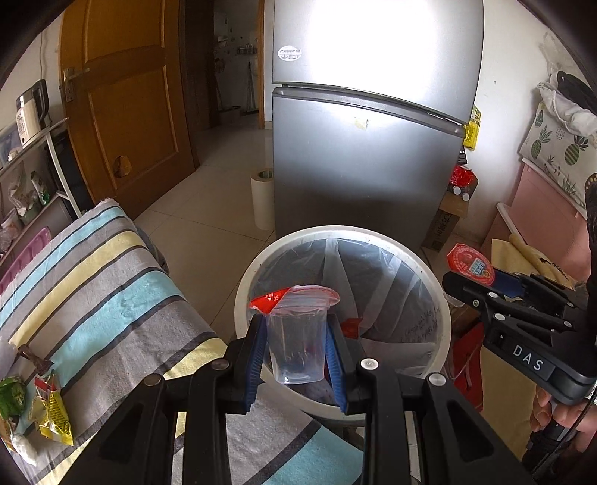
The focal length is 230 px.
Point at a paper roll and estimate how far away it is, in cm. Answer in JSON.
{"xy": [262, 181], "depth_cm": 84.0}
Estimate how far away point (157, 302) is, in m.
0.176
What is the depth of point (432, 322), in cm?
23.3
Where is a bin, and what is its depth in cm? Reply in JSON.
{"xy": [388, 292], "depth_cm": 32.2}
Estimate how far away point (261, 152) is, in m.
1.686
